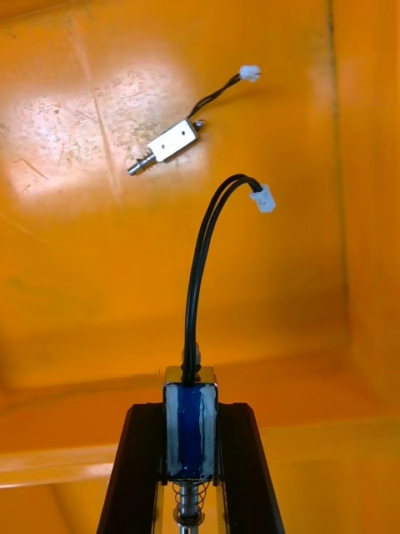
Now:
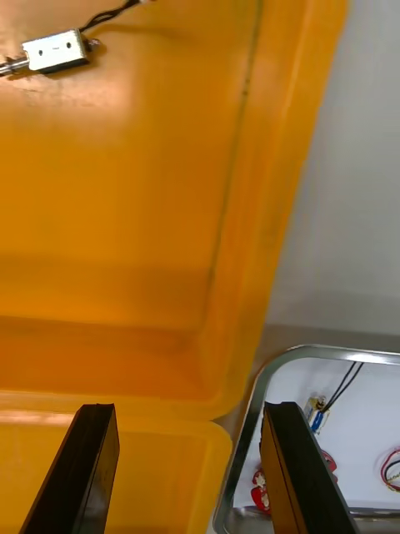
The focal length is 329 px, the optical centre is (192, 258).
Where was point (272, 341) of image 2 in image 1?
out of view
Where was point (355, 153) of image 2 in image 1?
out of view
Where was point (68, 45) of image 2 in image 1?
[183, 133]
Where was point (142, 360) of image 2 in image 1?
[306, 386]
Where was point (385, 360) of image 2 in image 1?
out of view
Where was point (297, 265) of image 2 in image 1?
out of view
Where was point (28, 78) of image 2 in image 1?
[151, 169]
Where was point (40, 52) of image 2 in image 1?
[162, 146]
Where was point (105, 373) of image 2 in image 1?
[277, 405]
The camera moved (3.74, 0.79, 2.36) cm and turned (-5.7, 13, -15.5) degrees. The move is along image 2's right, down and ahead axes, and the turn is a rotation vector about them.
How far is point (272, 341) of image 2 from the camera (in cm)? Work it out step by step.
Same point in image 1: out of view, so can't triangulate
Depth ≈ 26.9 cm
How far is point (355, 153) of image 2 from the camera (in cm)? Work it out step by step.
Same point in image 1: out of view, so can't triangulate
Depth ≈ 21.3 cm
